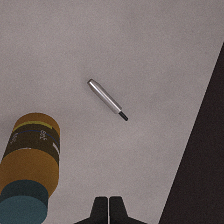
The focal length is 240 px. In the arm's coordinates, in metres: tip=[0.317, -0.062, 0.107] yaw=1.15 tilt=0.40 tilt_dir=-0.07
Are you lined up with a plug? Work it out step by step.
Plug: pixel (105, 98)
Going straight down, the gripper lands at: (92, 127)
Error right in the picture ≈ 0.012 m
Error up in the picture ≈ 0.033 m
Picture right, in the arm's axes = (cos(yaw), sin(yaw)) = (cos(1.15), sin(1.15)) = (0.408, 0.913)
Picture up, in the arm's axes = (-sin(yaw), cos(yaw)) = (-0.913, 0.408)
Move = error right * picture right + error up * picture up = 0.012 * (0.408, 0.913) + 0.033 * (-0.913, 0.408) = (-0.025, 0.024) m
Goal = tip + move = (0.317, -0.062) + (-0.025, 0.024) = (0.292, -0.038) m
Distance to move = sqrt((-0.025)^2 + 0.024^2) = 0.035 m
Lined up (within 0.02 m)? 0.035 >= 0.02, so no
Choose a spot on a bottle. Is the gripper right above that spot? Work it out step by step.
Bottle: pixel (28, 170)
Going straight down, the gripper lands at: (92, 127)
Error right in the picture ≈ -0.048 m
Error up in the picture ≈ 0.016 m, after correcting for the viewing angle (in raw pixels, the point is below the landing spot)
Picture right, in the arm's axes = (cos(yaw), sin(yaw)) = (cos(1.15), sin(1.15)) = (0.408, 0.913)
Picture up, in the arm's axes = (-sin(yaw), cos(yaw)) = (-0.913, 0.408)
Move = error right * picture right + error up * picture up = -0.048 * (0.408, 0.913) + 0.016 * (-0.913, 0.408) = (-0.034, -0.037) m
Goal = tip + move = (0.317, -0.062) + (-0.034, -0.037) = (0.283, -0.099) m
Distance to move = sqrt((-0.034)^2 + (-0.037)^2) = 0.050 m
Lined up (within 0.02 m)? 0.050 >= 0.02, so no
